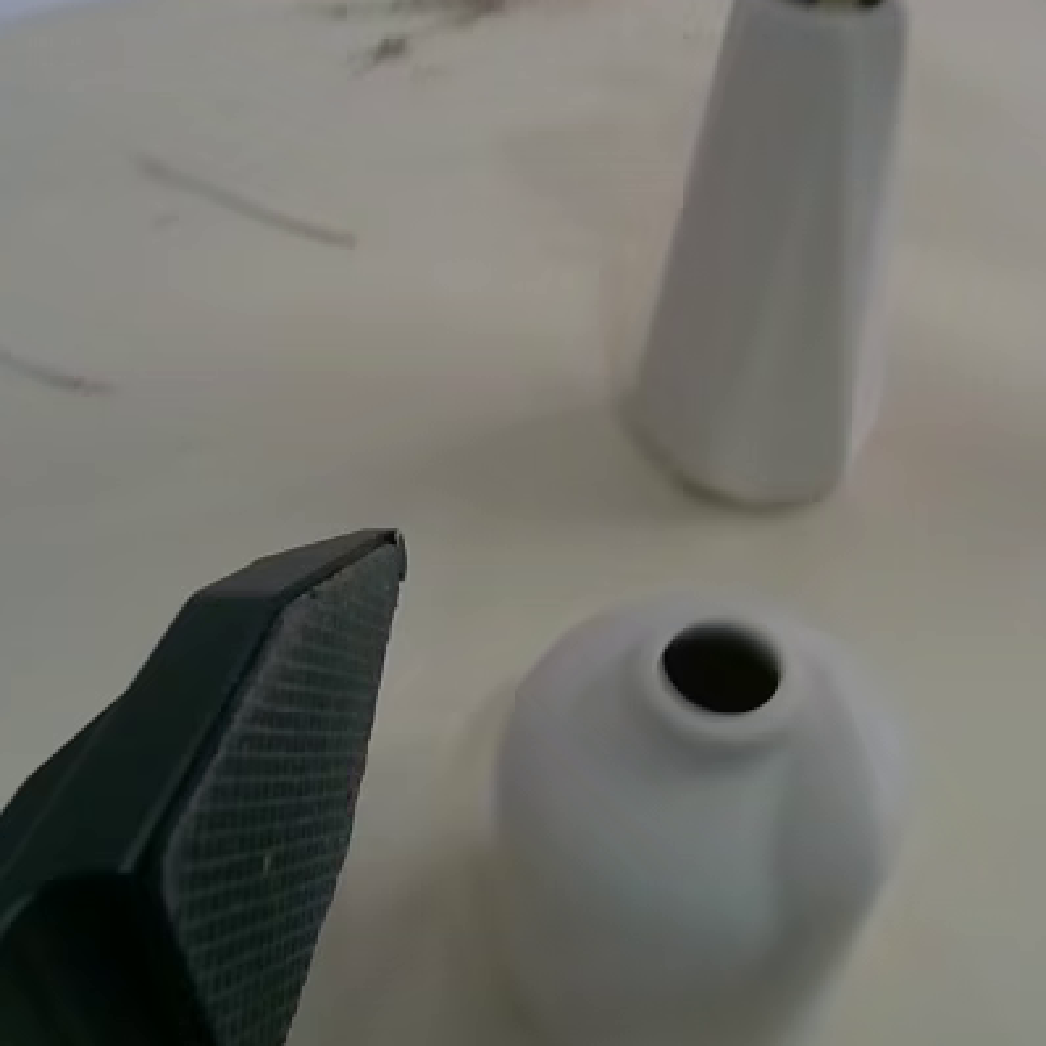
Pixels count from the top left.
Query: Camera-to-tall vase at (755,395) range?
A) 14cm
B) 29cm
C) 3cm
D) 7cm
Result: B) 29cm
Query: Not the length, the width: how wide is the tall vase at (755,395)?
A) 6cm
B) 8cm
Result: A) 6cm
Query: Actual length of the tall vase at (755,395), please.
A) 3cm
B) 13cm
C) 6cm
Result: B) 13cm
